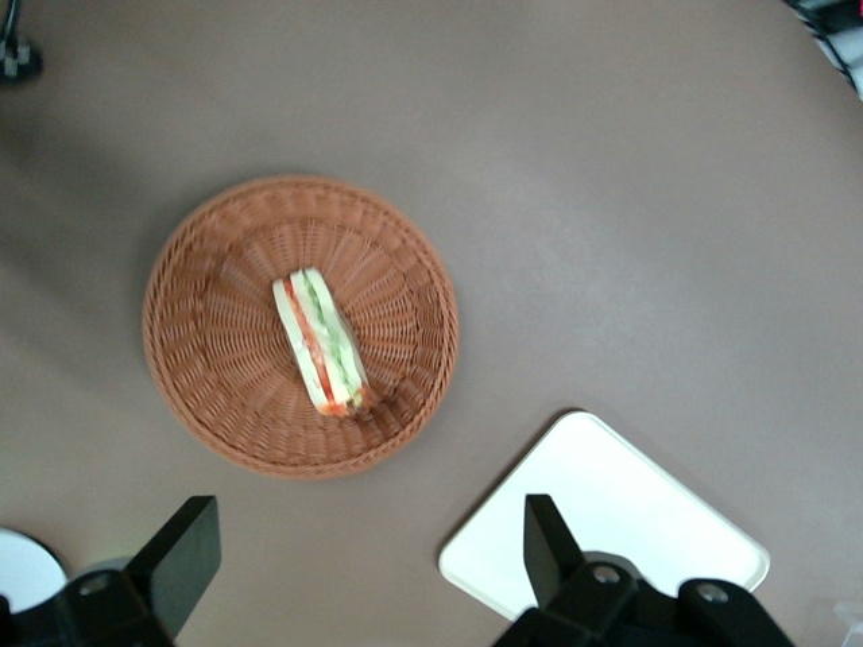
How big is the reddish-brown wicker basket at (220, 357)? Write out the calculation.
Actual span: about 28.9 cm
Edge pixels: (143, 327), (457, 327)
Apparent span = 457 - 143 = 314 px
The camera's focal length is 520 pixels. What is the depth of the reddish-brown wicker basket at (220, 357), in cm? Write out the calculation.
Distance from the camera = focal length * actual span / apparent span = 520 * 28.9 / 314 = 47.9 cm
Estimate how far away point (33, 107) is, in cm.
47.3
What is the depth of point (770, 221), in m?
0.571
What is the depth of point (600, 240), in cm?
55.7
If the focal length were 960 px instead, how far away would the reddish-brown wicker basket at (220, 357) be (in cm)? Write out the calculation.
Distance from the camera = focal length * actual span / apparent span = 960 * 28.9 / 314 = 88.4 cm
